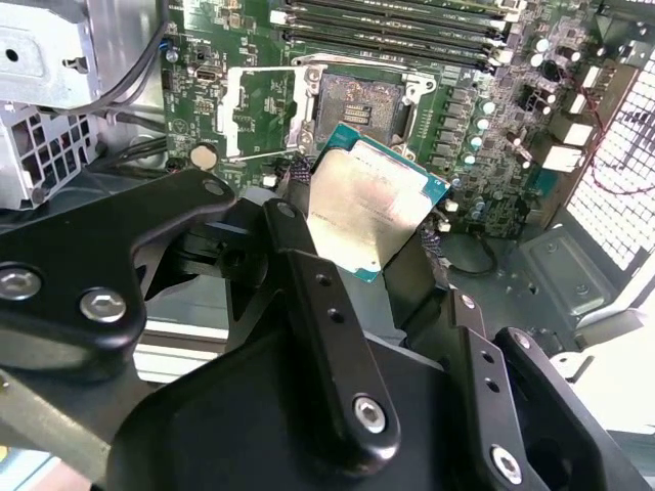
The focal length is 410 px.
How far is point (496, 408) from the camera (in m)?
0.08
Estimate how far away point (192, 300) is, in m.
0.24
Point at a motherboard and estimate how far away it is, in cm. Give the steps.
Position in the image: (455, 84)
Edge pixels: (167, 119), (578, 119)
Apparent size = 578 − 167 = 411 px
Real size ≈ 29.6 cm
Distance from the camera = focal length × real size / apparent size = 410 × 29.6 / 411 = 29.5 cm
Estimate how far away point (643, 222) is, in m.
0.23
